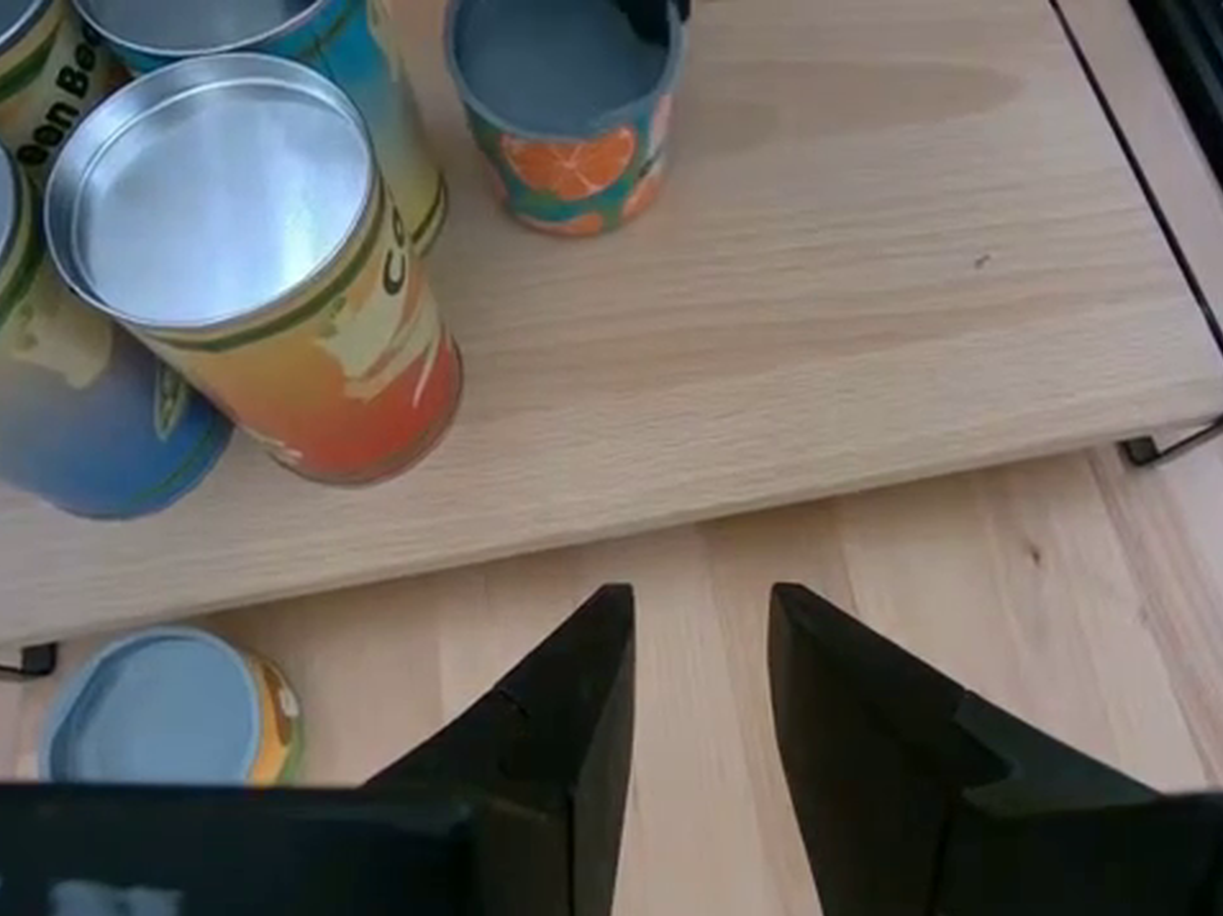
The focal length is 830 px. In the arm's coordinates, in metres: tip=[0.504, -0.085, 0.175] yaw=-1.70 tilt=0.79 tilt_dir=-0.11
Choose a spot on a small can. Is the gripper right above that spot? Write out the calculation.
Small can: at (170, 712)
Spot straight below the gripper: (666, 762)
Gap right in the image ≈ -0.151 m
Gap up in the image ≈ 0.011 m
Image right, in the arm's axes = (cos(yaw), sin(yaw)) = (cos(-1.70), sin(-1.70)) = (-0.129, -0.992)
Image up, in the arm's axes = (-sin(yaw), cos(yaw)) = (0.992, -0.129)
Move = gap right · image right + gap up · image up = -0.151 · (-0.129, -0.992) + 0.011 · (0.992, -0.129) = (0.030, 0.148) m
Goal = tip + move = (0.504, -0.085) + (0.030, 0.148) = (0.534, 0.063) m
Distance to move = √(0.030² + 0.148²) = 0.151 m
Lined up (within 0.02 m)? 0.151 ≥ 0.02, so no
